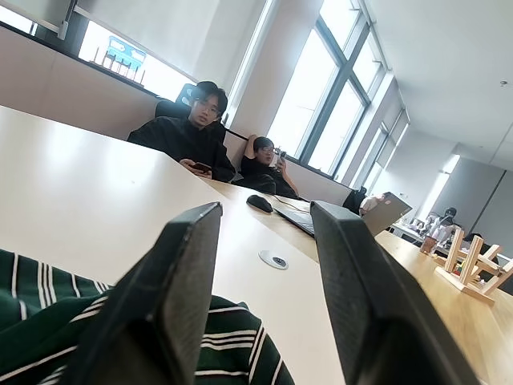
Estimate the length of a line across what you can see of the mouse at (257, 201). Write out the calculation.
True size ≈ 9.7 cm
Endpoints: (248, 197), (272, 208)
Apparent size = √((272 - 248)² + (208 - 197)²) = 26 px
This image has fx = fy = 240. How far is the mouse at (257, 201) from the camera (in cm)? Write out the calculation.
Distance = focal length · true size / apparent size = 240 · 9.7 / 26 = 89.5 cm
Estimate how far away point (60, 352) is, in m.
0.15
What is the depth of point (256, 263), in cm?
41.3
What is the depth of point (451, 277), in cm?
113.0
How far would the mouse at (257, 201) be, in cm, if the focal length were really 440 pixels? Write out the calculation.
Distance = focal length · true size / apparent size = 440 · 9.7 / 26 = 164.2 cm
